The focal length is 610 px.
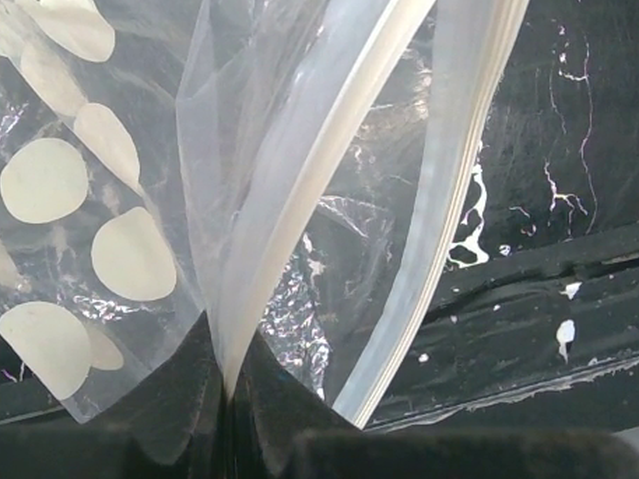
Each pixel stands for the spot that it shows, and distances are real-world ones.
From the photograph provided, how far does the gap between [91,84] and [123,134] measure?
0.086 ft

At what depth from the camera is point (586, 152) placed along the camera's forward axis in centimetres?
35.2

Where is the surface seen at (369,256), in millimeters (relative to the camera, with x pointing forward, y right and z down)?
(323, 25, 9)

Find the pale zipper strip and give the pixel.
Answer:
(344, 118)

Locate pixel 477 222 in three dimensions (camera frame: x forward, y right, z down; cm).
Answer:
(35.3, 8.7, -0.9)

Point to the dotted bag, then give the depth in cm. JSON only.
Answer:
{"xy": [31, 176], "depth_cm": 26.9}

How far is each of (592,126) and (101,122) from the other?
258 mm

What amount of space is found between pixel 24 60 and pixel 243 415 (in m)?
0.232

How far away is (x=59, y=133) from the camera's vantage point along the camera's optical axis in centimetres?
26.6

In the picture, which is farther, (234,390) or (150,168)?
(150,168)

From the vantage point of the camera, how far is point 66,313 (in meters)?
0.297

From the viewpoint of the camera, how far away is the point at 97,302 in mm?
297

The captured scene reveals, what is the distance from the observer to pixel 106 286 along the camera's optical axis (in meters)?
0.295

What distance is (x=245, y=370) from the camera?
100 millimetres

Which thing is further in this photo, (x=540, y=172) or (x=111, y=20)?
(x=540, y=172)

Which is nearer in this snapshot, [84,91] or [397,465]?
[397,465]

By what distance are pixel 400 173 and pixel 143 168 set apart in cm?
12.7

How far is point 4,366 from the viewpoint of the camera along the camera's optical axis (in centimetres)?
31.9

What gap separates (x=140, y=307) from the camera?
302mm
